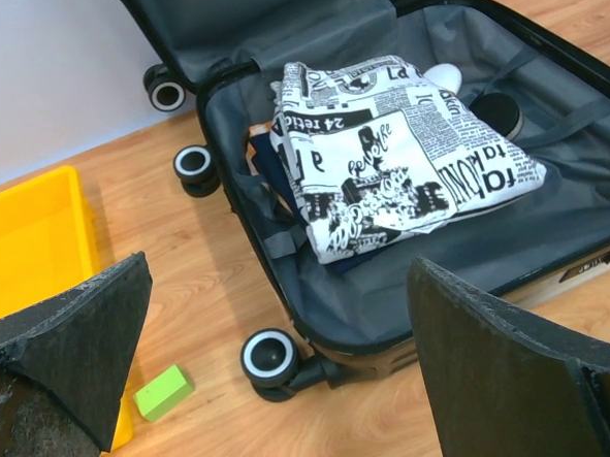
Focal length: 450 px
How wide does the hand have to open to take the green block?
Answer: 34 millimeters
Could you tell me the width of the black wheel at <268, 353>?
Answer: 51 millimeters
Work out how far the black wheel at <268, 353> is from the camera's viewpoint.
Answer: 407 millimeters
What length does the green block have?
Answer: 52 millimeters
